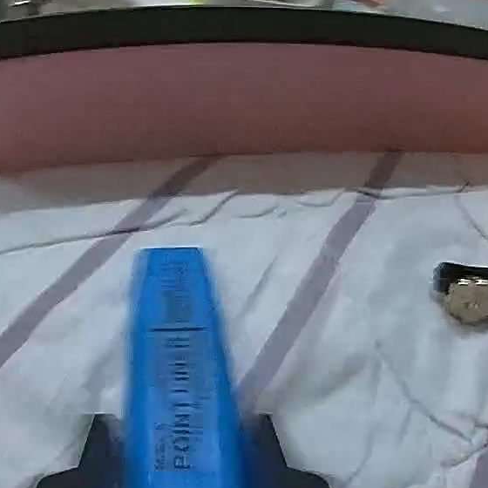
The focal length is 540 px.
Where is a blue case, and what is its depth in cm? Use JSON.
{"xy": [186, 487], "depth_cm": 10.1}
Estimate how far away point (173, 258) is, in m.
0.145
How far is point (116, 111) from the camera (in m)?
0.176
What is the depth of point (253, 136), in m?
0.191
